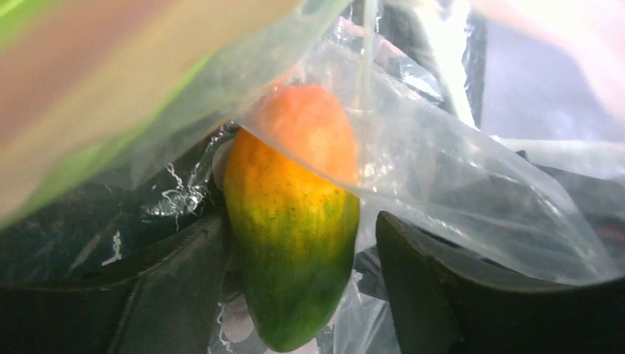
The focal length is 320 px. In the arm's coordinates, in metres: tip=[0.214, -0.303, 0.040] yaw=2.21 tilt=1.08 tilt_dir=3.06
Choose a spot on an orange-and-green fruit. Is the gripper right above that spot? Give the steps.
Orange-and-green fruit: pixel (293, 214)
Going straight down, the gripper lands at: (301, 218)
Offset right in the picture ≈ -0.026 m
Offset up in the picture ≈ 0.010 m
Picture right, in the arm's axes = (cos(yaw), sin(yaw)) = (cos(2.21), sin(2.21)) = (-0.597, 0.803)
Picture up, in the arm's axes = (-sin(yaw), cos(yaw)) = (-0.803, -0.597)
Move = offset right * picture right + offset up * picture up = -0.026 * (-0.597, 0.803) + 0.010 * (-0.803, -0.597) = (0.007, -0.027) m
New position = tip + move = (0.214, -0.303) + (0.007, -0.027) = (0.221, -0.330) m
Length of the move = sqrt(0.007^2 + (-0.027)^2) = 0.028 m
Lined up (within 0.02 m)? 0.028 >= 0.02, so no
